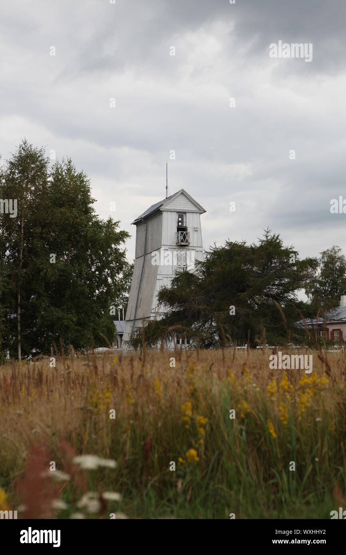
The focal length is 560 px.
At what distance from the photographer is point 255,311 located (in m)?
25.8

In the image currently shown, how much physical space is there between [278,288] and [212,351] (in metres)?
12.8

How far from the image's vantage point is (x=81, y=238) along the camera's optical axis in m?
37.0

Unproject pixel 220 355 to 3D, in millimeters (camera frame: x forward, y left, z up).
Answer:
(12469, -1072, -1744)

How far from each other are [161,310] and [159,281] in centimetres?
372

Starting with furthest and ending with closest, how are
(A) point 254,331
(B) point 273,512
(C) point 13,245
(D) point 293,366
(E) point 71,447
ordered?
(C) point 13,245 > (A) point 254,331 > (D) point 293,366 > (E) point 71,447 > (B) point 273,512

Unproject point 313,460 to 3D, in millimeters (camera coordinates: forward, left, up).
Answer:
(4426, -1119, -1456)

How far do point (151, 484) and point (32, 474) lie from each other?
221cm

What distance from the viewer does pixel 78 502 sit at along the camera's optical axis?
3732 millimetres

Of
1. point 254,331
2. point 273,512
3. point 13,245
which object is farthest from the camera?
point 13,245

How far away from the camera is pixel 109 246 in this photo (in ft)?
122

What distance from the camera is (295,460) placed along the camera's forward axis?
4.43 metres

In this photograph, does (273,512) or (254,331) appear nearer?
(273,512)

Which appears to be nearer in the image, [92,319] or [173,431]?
[173,431]

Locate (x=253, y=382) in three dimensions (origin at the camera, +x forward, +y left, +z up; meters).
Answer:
(6.34, -0.92, -1.20)

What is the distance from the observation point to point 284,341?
23.4 meters

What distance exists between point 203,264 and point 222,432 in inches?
956

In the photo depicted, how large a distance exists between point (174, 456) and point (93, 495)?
1.39 meters

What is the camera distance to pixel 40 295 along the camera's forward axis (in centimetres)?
3403

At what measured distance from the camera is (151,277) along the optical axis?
39406mm

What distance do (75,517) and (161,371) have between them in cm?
308

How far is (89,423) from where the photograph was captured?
4.67m
